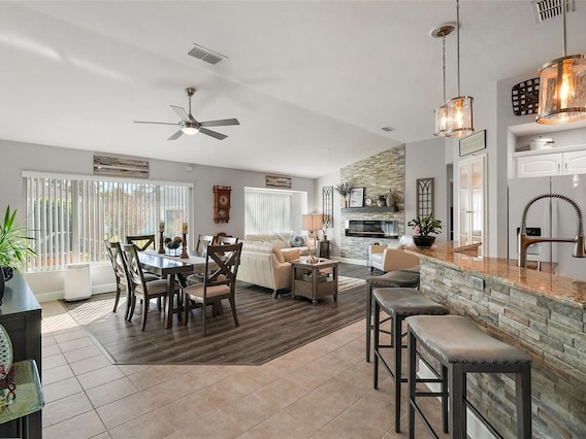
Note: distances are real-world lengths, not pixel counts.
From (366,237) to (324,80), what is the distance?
17.2 ft

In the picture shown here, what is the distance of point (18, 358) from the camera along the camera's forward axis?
123cm

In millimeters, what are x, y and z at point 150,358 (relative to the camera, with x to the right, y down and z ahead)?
(-1380, 1337, 2915)

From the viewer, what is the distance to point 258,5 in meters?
2.50

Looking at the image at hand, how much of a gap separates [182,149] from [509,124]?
16.9 ft

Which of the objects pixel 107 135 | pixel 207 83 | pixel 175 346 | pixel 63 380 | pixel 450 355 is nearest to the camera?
pixel 450 355

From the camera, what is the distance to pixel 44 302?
4771 millimetres

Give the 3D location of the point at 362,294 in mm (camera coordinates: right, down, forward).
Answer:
(1193, 1293, 5399)

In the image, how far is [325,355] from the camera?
121 inches

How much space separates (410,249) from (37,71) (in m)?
4.26

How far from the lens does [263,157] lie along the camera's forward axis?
276 inches

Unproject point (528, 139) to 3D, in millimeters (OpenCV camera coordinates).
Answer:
(3105, -1057, 4227)

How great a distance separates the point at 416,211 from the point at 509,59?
432 centimetres

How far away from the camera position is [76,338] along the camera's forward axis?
3378mm

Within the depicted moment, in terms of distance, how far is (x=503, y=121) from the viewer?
3.91 metres

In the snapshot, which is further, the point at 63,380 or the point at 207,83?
the point at 207,83

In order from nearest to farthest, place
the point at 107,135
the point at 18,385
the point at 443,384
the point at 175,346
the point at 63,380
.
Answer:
the point at 18,385, the point at 443,384, the point at 63,380, the point at 175,346, the point at 107,135

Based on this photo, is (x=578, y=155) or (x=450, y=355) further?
(x=578, y=155)

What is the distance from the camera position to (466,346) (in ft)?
4.50

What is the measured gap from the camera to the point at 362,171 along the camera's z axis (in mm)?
8516

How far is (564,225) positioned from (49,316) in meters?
6.33

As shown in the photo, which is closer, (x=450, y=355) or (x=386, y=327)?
(x=450, y=355)

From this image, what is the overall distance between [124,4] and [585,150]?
4973 mm
